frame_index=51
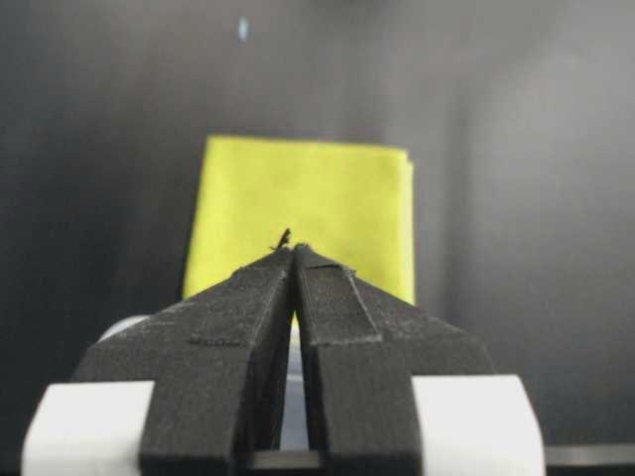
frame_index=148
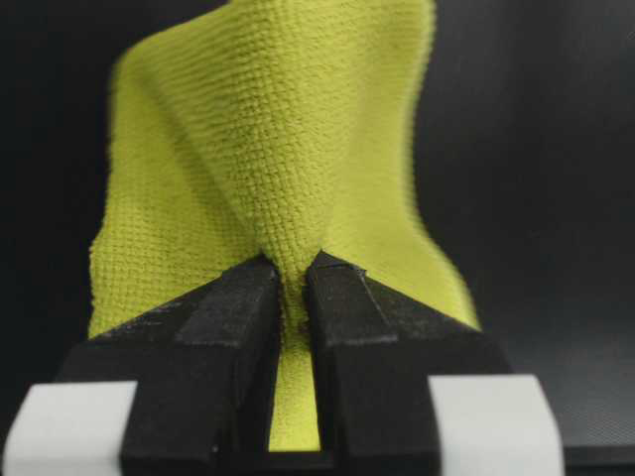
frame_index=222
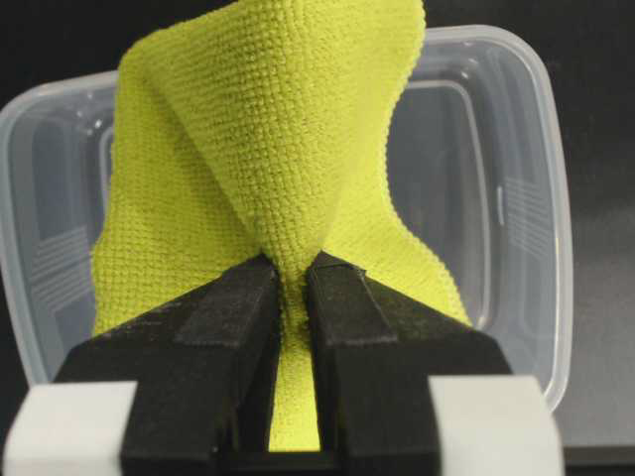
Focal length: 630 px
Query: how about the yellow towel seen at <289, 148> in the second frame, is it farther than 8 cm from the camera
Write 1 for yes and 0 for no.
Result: 1
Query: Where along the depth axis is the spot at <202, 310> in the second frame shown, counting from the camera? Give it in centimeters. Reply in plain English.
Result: Close to 10.1 cm.
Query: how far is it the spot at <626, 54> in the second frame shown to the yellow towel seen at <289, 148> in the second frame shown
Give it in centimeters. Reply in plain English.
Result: Roughly 13.2 cm.
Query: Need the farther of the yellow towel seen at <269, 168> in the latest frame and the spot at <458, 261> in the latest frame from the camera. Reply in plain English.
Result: It would be the spot at <458, 261> in the latest frame.
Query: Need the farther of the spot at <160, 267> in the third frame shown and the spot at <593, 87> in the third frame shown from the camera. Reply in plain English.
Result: I think the spot at <593, 87> in the third frame shown.
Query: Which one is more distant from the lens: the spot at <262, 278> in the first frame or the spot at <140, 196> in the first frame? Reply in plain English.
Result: My answer is the spot at <140, 196> in the first frame.
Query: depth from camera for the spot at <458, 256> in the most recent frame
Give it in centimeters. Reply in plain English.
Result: Roughly 28.6 cm.
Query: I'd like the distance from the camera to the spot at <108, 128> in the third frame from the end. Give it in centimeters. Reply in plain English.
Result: Its depth is about 46.6 cm.
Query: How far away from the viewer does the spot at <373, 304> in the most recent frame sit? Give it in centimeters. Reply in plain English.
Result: The spot at <373, 304> in the most recent frame sits about 10.3 cm away.
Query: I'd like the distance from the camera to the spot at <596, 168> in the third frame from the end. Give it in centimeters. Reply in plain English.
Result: 46.8 cm or so.
